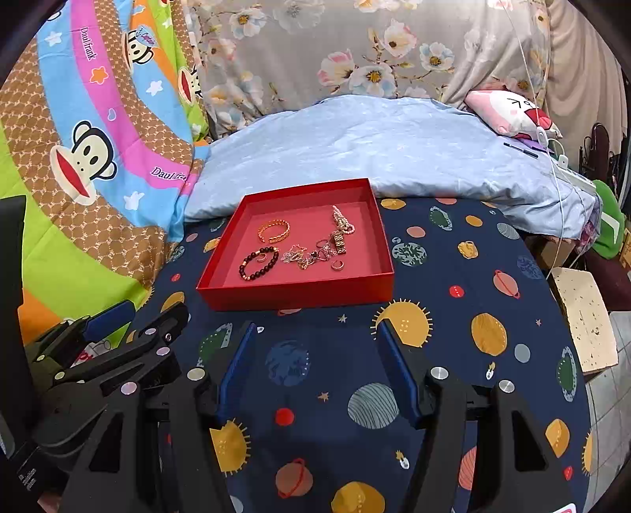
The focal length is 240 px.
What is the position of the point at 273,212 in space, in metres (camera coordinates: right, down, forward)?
(-0.086, -0.106, 0.471)

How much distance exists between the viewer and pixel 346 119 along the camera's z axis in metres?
0.830

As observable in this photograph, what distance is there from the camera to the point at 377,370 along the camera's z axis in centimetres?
22.7

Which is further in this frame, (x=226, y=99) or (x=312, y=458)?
(x=226, y=99)

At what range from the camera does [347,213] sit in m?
0.429

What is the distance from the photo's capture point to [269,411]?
8.34 inches

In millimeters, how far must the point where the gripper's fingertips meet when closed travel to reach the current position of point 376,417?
134

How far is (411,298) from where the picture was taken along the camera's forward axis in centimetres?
28.0

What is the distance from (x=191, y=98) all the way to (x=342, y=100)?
0.677m

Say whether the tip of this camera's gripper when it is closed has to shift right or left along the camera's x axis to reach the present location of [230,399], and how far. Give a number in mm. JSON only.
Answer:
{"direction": "left", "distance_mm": 31}

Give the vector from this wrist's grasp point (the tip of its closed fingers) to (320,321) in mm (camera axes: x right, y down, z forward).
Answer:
(4, 28, 152)

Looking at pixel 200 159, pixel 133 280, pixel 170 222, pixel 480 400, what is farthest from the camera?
pixel 200 159

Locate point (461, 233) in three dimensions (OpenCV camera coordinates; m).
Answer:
(0.238, -0.054, 0.350)

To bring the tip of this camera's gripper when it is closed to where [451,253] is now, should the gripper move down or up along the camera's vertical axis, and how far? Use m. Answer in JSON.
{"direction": "up", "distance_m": 0.055}

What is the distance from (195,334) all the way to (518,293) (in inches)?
17.53

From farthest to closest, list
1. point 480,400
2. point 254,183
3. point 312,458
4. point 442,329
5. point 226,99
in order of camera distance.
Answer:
point 226,99, point 254,183, point 442,329, point 312,458, point 480,400

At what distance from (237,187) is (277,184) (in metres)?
0.098

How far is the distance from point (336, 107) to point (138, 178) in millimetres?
860

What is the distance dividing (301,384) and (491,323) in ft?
0.757

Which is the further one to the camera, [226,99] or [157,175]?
[226,99]

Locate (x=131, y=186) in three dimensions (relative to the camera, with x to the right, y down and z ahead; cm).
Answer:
(-46.7, -20.0, 46.0)

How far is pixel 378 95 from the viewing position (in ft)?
3.061

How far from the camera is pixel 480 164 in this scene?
460 mm

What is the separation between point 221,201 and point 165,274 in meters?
0.194

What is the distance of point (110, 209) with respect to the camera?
0.382m

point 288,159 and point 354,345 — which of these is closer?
point 354,345

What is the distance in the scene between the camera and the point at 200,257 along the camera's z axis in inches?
16.56
